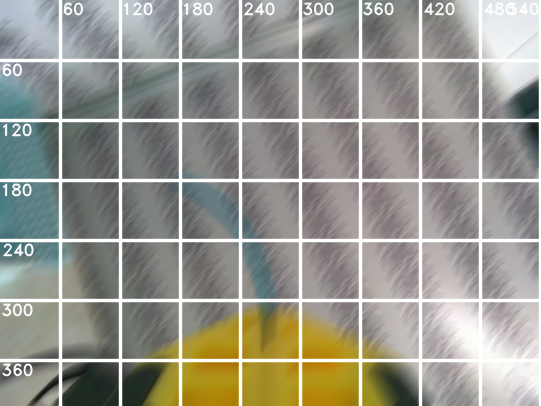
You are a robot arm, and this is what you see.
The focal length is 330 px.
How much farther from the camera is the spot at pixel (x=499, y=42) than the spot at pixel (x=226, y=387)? 1.815m
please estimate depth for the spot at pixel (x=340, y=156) 0.712m
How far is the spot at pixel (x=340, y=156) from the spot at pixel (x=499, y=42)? 1.845m
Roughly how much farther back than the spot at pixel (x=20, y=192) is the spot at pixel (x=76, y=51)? 0.091m
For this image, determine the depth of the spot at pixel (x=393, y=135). 0.707m
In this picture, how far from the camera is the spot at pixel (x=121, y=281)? 0.716m
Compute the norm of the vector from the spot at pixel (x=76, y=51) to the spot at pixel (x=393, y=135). 0.640m
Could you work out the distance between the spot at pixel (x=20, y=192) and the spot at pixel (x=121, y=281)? 0.287m
